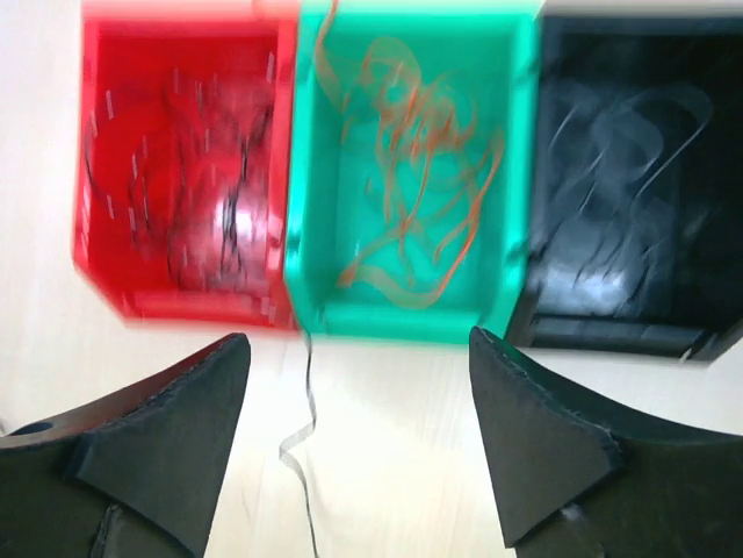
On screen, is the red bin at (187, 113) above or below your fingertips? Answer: above
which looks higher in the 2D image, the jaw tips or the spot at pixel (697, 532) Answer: the jaw tips
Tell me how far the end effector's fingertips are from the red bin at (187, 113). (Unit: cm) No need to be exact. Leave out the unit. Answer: 25
